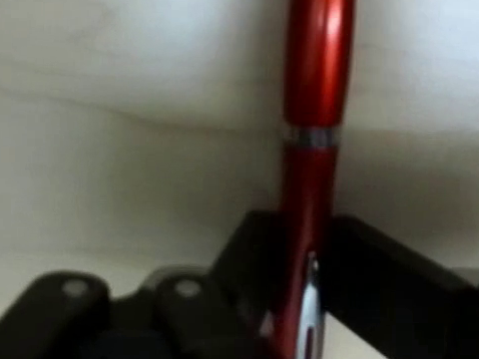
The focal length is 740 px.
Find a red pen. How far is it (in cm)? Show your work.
Position in the image: (322, 1)
Opposite edges: (283, 105), (343, 111)
Apparent size = √((343 - 283)² + (111 - 105)²) = 60 px
Real size ≈ 1.1 cm
Distance = focal length × real size / apparent size = 740 × 1.1 / 60 = 13.6 cm
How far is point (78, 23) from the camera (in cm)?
14.6
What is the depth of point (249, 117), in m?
0.15
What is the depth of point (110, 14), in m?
0.14
